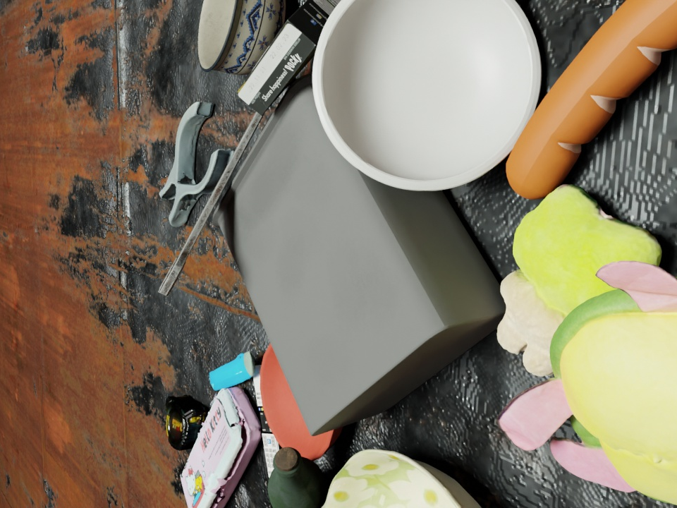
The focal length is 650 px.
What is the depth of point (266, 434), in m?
0.706
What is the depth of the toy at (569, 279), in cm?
40.0
